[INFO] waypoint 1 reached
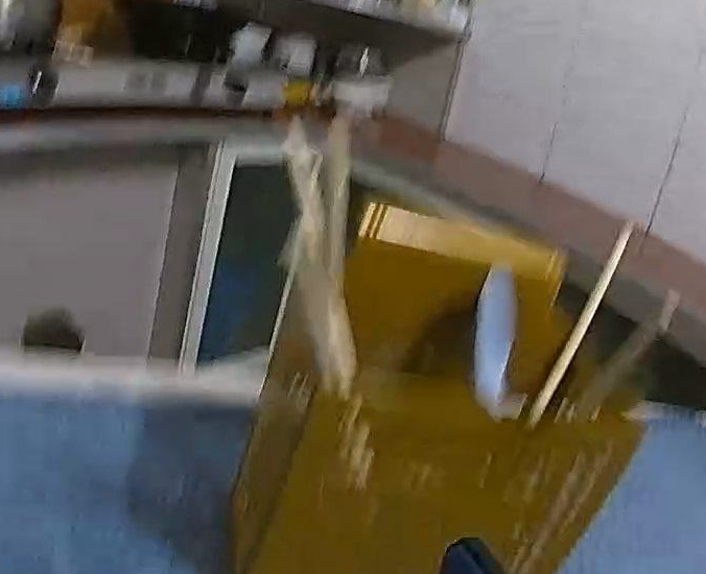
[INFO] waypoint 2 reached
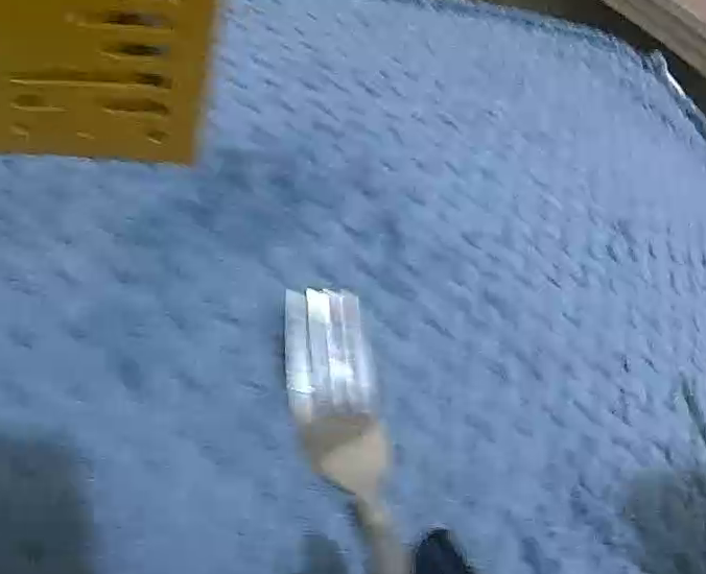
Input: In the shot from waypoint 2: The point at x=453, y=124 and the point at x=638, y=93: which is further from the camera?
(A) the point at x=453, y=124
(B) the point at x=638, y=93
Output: (B)
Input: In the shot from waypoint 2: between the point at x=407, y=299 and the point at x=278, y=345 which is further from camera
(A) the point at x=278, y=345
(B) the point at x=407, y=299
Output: (B)
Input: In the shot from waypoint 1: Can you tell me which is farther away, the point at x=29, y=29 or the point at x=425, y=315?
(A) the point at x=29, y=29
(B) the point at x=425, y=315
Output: (A)
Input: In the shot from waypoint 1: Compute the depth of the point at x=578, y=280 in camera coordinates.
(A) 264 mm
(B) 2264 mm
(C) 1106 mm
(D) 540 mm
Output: (C)
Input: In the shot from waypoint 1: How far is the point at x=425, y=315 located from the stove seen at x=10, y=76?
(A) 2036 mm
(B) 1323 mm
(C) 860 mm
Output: (C)
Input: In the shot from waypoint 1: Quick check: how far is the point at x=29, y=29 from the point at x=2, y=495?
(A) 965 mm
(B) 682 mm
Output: (A)
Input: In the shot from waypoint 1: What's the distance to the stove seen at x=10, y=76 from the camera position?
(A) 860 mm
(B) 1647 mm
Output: (A)
